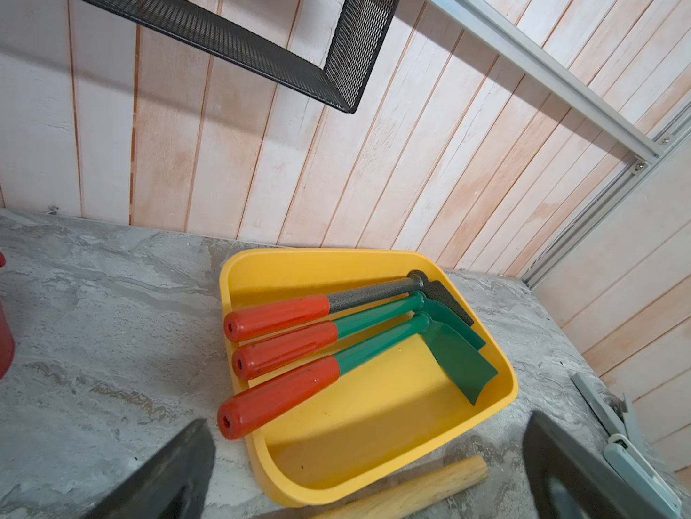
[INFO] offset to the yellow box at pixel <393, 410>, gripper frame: right by 3.0cm; down by 24.5cm; forward by 19.3cm
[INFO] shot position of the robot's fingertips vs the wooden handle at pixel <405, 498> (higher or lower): higher
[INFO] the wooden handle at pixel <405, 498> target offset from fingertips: right by 3.7cm; down by 25.1cm; forward by 10.7cm
